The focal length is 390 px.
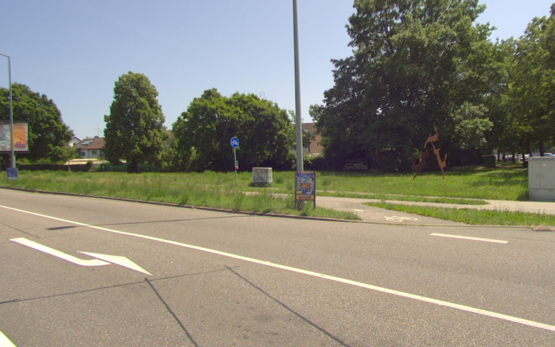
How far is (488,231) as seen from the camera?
8309mm

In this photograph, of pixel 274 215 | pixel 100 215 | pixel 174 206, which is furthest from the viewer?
pixel 174 206

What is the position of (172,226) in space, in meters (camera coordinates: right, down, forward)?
(-2.60, 1.27, 10.08)

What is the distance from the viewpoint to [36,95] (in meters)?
70.8

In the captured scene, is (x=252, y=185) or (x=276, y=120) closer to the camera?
(x=252, y=185)

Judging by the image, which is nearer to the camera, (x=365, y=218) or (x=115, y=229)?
(x=115, y=229)

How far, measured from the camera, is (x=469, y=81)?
36.9 m

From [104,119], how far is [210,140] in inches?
830

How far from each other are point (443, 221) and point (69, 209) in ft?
41.8

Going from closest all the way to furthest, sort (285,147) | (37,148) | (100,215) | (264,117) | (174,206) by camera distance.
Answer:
(100,215) < (174,206) < (285,147) < (264,117) < (37,148)

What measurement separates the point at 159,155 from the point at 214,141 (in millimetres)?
9508

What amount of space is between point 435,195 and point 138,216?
12186mm

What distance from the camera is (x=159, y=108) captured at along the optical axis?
6391cm

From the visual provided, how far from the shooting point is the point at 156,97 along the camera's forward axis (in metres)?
62.7

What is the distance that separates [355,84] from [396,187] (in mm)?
24109

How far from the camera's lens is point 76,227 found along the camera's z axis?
33.7ft

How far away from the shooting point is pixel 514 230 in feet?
27.6

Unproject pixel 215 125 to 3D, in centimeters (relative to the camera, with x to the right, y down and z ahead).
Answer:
(-708, -535, 4597)

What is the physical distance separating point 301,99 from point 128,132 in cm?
5231

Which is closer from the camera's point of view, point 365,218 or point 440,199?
point 365,218

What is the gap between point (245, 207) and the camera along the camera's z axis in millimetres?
12778

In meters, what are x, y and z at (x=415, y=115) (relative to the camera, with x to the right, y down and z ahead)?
(13.69, -5.59, 38.02)

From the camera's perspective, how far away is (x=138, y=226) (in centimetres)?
1027
